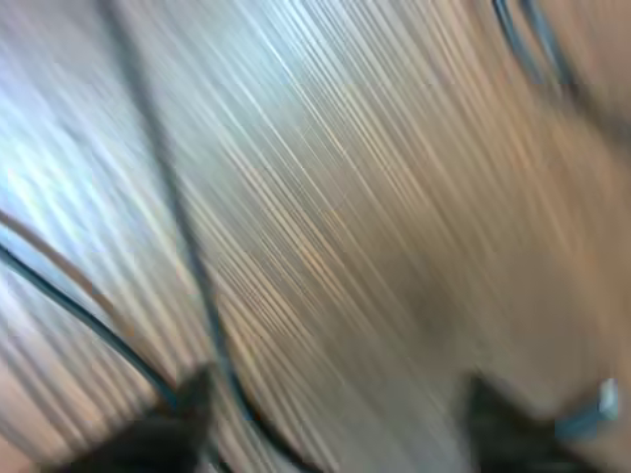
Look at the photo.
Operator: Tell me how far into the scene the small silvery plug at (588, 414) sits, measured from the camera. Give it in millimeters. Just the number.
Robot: 176
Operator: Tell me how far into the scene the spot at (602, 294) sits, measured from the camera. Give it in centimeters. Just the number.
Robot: 16.8
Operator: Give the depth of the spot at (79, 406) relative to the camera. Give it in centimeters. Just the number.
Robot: 18.4
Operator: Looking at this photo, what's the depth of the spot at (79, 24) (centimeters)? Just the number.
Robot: 16.0
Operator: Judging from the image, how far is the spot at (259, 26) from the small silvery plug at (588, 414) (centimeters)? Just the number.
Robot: 20.9
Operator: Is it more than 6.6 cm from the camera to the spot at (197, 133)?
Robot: yes
